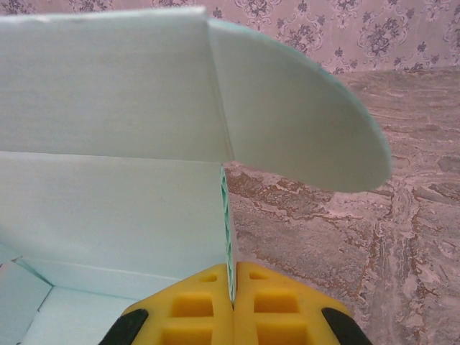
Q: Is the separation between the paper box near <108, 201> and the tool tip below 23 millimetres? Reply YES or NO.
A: NO
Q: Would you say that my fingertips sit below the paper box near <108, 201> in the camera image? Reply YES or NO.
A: YES
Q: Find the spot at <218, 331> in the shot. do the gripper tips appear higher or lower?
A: higher
